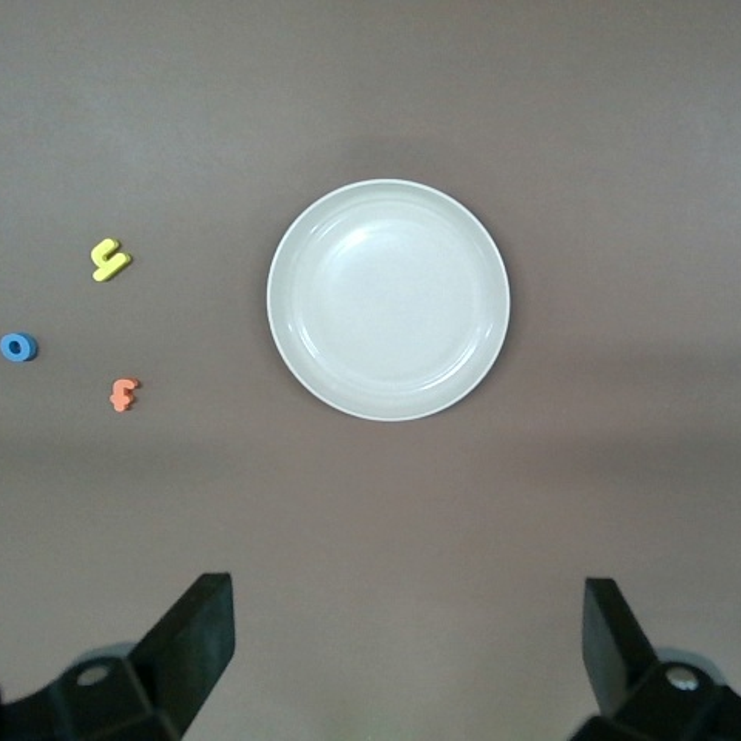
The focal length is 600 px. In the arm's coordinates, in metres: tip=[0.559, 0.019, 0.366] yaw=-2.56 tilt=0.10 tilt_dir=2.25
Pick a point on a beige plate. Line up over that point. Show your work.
Beige plate: at (386, 300)
Spot straight below the gripper: (432, 354)
Gap right in the image ≈ -0.038 m
Gap up in the image ≈ 0.046 m
Image right, in the arm's axes = (cos(yaw), sin(yaw)) = (cos(-2.56), sin(-2.56)) = (-0.836, -0.549)
Image up, in the arm's axes = (-sin(yaw), cos(yaw)) = (0.549, -0.836)
Move = gap right × image right + gap up × image up = -0.038 × (-0.836, -0.549) + 0.046 × (0.549, -0.836) = (0.057, -0.018) m
Target = tip + move = (0.559, 0.019) + (0.057, -0.018) = (0.616, 0.001) m
Distance to move = √(0.057² + (-0.018)²) = 0.060 m
Already lined up (within 0.02 m)? 0.060 ≥ 0.02, so no
